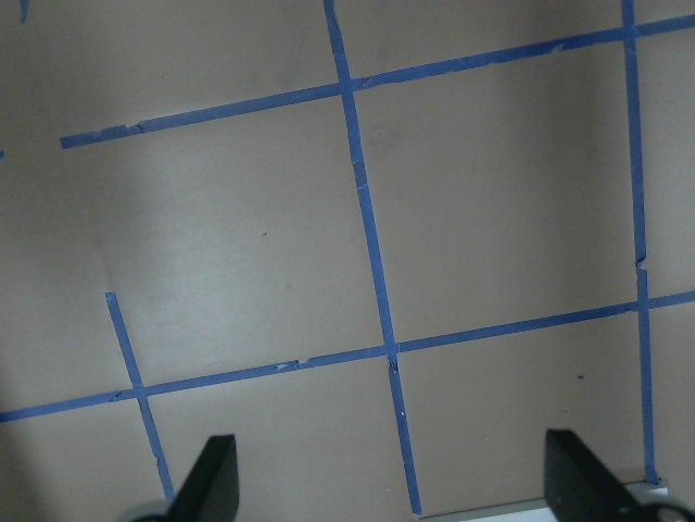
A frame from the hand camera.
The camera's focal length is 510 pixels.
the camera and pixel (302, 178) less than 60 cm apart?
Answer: Yes.
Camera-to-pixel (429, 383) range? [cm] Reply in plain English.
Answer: Looks like 48.6 cm.
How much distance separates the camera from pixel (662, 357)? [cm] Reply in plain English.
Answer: Pixel (662, 357) sits about 48.0 cm away.
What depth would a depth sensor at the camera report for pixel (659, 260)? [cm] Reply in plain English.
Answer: 45.8 cm.
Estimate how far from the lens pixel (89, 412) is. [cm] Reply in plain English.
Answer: Close to 49.3 cm.
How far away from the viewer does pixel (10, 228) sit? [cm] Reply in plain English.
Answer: About 45.1 cm from the camera.
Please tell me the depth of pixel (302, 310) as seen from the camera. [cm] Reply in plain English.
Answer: About 46.9 cm from the camera.
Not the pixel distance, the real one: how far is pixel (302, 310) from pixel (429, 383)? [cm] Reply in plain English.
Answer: They're about 14.1 cm apart.
